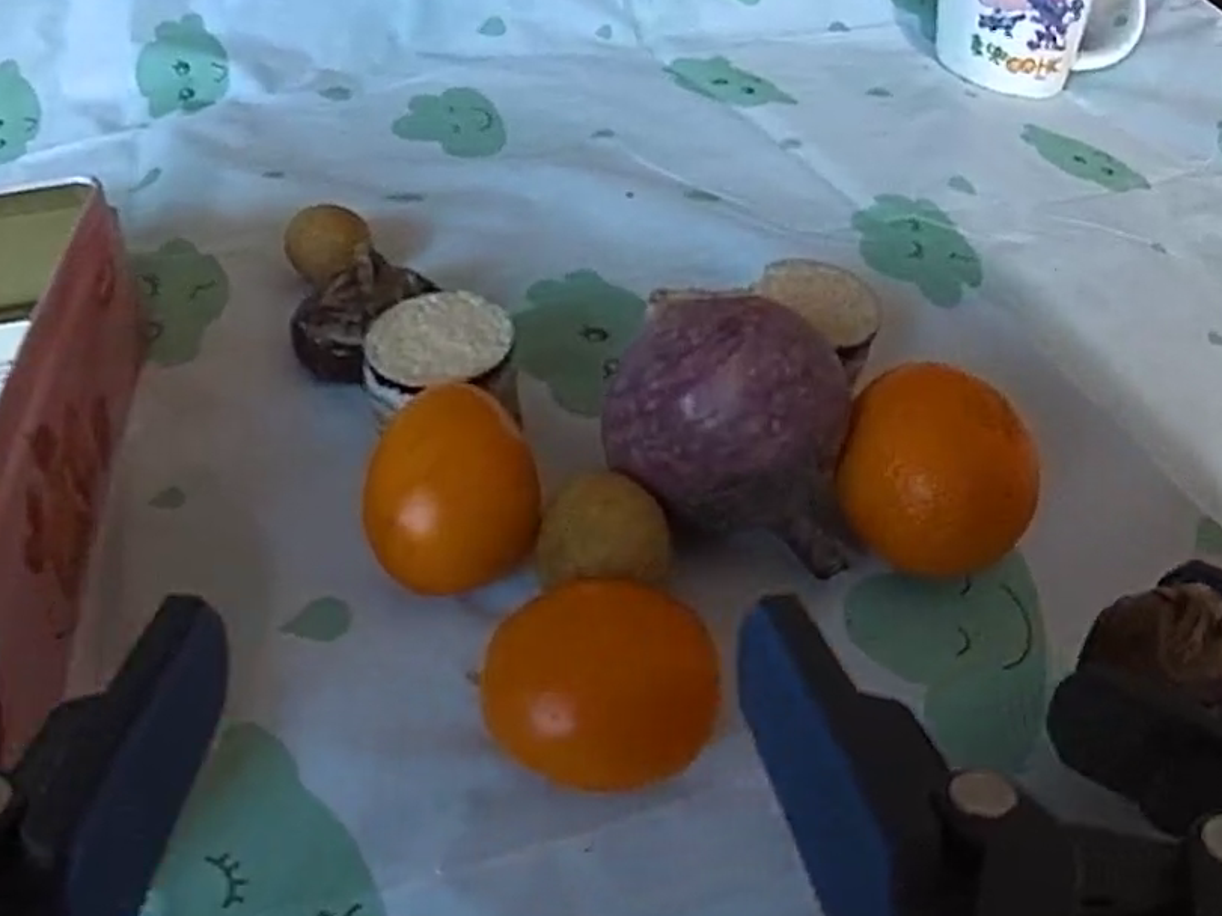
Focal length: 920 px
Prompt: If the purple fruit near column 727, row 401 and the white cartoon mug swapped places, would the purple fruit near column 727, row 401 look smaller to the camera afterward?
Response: yes

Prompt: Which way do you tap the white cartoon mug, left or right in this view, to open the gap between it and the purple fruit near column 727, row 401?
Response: right

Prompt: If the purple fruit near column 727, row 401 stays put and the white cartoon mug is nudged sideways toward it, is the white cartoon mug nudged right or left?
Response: left

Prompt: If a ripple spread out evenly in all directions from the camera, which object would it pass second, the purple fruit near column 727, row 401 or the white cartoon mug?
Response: the white cartoon mug

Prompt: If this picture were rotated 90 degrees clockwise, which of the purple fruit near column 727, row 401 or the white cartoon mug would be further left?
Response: the purple fruit

